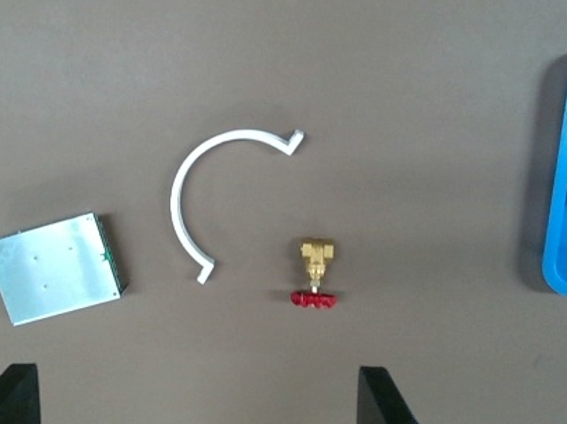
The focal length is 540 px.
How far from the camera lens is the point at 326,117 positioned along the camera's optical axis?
1.957 feet

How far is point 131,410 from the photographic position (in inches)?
25.52

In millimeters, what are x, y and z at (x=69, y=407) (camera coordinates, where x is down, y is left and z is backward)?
(239, 261, -643)

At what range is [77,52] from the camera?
56.6cm

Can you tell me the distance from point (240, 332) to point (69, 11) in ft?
1.34

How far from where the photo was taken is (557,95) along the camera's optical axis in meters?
0.61

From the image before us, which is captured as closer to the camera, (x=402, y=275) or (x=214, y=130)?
(x=214, y=130)

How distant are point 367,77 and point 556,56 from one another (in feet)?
0.66

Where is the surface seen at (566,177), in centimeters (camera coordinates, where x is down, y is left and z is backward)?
(-3.6, -29.2, -58.7)

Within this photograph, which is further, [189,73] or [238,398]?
[238,398]

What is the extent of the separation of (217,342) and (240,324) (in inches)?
1.42

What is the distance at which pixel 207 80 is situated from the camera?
58.1 cm

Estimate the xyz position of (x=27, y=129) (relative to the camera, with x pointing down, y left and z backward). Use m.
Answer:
(-0.093, 0.287, -0.578)

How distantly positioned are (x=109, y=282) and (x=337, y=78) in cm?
33.3

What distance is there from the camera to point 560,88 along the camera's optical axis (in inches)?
23.85

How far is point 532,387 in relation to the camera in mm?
671

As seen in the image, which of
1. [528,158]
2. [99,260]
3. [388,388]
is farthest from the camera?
[528,158]

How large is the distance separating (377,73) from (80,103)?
0.33m

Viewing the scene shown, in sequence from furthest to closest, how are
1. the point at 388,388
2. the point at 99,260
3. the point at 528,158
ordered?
the point at 528,158 → the point at 99,260 → the point at 388,388

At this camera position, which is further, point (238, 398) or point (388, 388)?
point (238, 398)

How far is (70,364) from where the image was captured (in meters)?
0.63

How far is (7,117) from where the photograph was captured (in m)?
0.57

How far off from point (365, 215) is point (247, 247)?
0.14 metres
